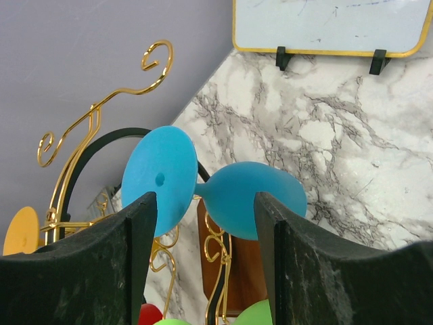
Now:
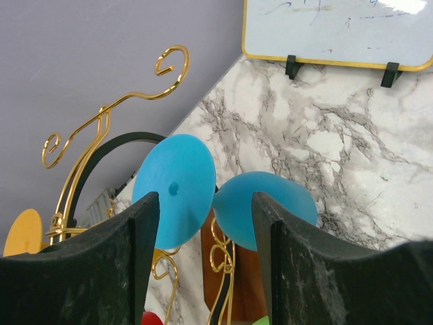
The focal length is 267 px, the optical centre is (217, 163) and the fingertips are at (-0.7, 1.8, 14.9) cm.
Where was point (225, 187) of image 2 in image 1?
[215, 177]
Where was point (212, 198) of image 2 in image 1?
[195, 186]
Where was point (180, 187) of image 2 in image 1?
[166, 178]
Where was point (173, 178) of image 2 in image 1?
[159, 169]
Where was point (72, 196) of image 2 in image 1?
[65, 192]
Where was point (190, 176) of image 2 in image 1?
[175, 166]
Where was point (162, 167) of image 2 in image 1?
[148, 159]
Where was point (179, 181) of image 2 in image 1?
[165, 171]
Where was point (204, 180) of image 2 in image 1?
[189, 169]
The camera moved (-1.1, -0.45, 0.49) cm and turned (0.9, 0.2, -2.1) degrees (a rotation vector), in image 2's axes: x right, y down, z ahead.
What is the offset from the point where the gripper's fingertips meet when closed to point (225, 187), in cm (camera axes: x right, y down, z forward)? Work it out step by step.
Match in image 1: (215, 177)
Lens distortion: small
With the camera's turn undone = (215, 177) rotated by (-0.9, -0.2, 2.1) degrees = (213, 181)
Parallax in x = 213 - 225 = -12 px
Pixels from centre = 213 - 217 = -4 px
Depth = (focal length * move right - pixels from centre * move ahead) / parallax = (267 * (-1.1) - (-4) * 0.49) / (-12) = (-293.7 - (-1.96)) / (-12) = -291.74 / (-12) = 24.3 cm
Right of the camera = (x - centre x) * depth / focal length = (225 - 217) * 24.3 / 267 = 0.7 cm
Down from the camera = (y - centre y) * depth / focal length = (187 - 163) * 24.3 / 267 = 2.2 cm
From the fingertips = (right, down, depth) - fingertips = (0.7, 2.2, 24.3) - (-0.7, 1.8, 14.9) = (1.4, 0.4, 9.4) cm
Between the fingers? no
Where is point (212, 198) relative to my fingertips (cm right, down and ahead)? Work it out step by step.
Match in image 1: (195, 186)
Lens distortion: small
With the camera's turn undone = (195, 186) rotated by (-0.9, -0.2, 2.1) degrees = (193, 189)
Parallax in x = 193 - 212 = -19 px
Pixels from centre = 193 - 217 = -24 px
Depth = (focal length * move right - pixels from centre * move ahead) / parallax = (267 * (-1.1) - (-24) * 0.49) / (-19) = (-293.7 - (-11.76)) / (-19) = -281.94 / (-19) = 14.8 cm
Right of the camera = (x - centre x) * depth / focal length = (212 - 217) * 14.8 / 267 = -0.3 cm
Down from the camera = (y - centre y) * depth / focal length = (198 - 163) * 14.8 / 267 = 1.9 cm
From the fingertips = (right, down, depth) - fingertips = (-0.3, 1.9, 14.8) - (-0.7, 1.8, 14.9) = (0.4, 0.1, -0.1) cm
Between the fingers? yes
